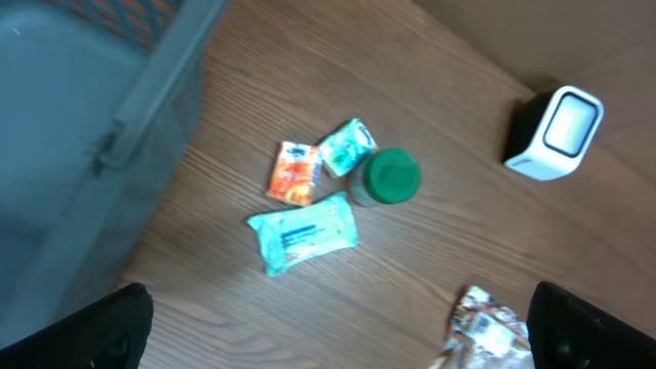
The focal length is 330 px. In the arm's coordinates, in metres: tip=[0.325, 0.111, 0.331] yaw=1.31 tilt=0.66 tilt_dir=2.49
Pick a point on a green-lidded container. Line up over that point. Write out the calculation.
Green-lidded container: pixel (385, 178)
Where the gripper would land: (251, 248)
Gap right in the picture ≈ 0.142 m
Gap up in the picture ≈ 0.082 m
Picture right, in the arm's axes = (cos(yaw), sin(yaw)) = (cos(1.31), sin(1.31)) = (0.258, 0.966)
Picture up, in the arm's axes = (-sin(yaw), cos(yaw)) = (-0.966, 0.258)
Move = gap right × picture right + gap up × picture up = 0.142 × (0.258, 0.966) + 0.082 × (-0.966, 0.258) = (-0.043, 0.158) m
Goal = tip + move = (0.325, 0.111) + (-0.043, 0.158) = (0.282, 0.269) m
Distance to move = √((-0.043)² + 0.158²) = 0.164 m
Lined up before moving (within 0.02 m)? 0.164 ≥ 0.02, so no
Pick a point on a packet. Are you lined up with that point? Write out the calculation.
Packet: pixel (303, 232)
Where the gripper would land: (251, 248)
Gap right in the picture ≈ 0.063 m
Gap up in the picture ≈ 0.021 m
Picture right, in the arm's axes = (cos(yaw), sin(yaw)) = (cos(1.31), sin(1.31)) = (0.258, 0.966)
Picture up, in the arm's axes = (-sin(yaw), cos(yaw)) = (-0.966, 0.258)
Move = gap right × picture right + gap up × picture up = 0.063 × (0.258, 0.966) + 0.021 × (-0.966, 0.258) = (-0.004, 0.066) m
Goal = tip + move = (0.325, 0.111) + (-0.004, 0.066) = (0.321, 0.177) m
Distance to move = √((-0.004)² + 0.066²) = 0.066 m
Lined up (within 0.02 m)? 0.066 ≥ 0.02, so no
